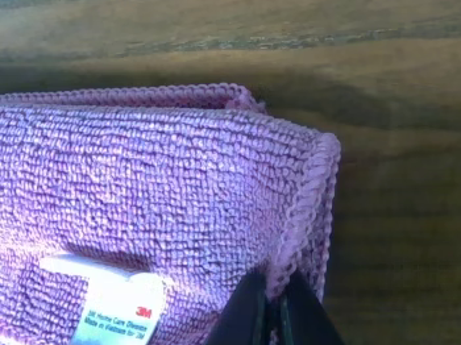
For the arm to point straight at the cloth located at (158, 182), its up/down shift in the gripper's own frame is 23 mm up.
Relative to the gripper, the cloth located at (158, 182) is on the left.
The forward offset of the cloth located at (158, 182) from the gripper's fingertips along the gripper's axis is 15 mm.
